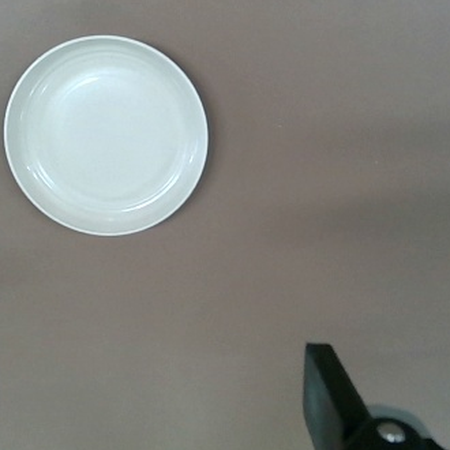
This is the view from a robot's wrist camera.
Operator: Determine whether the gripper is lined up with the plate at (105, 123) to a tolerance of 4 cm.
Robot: nope
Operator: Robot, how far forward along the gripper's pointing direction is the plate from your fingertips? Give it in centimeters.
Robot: 37.9 cm
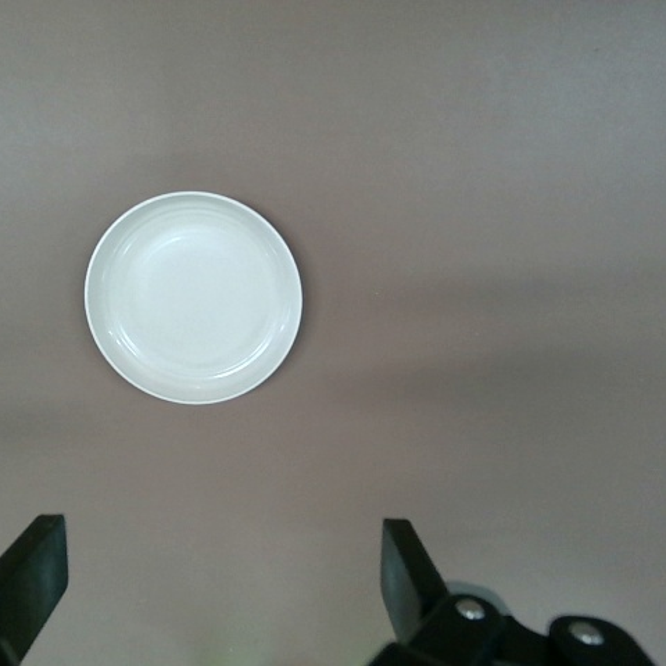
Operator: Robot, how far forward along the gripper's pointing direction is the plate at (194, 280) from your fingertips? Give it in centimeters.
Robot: 35.5 cm
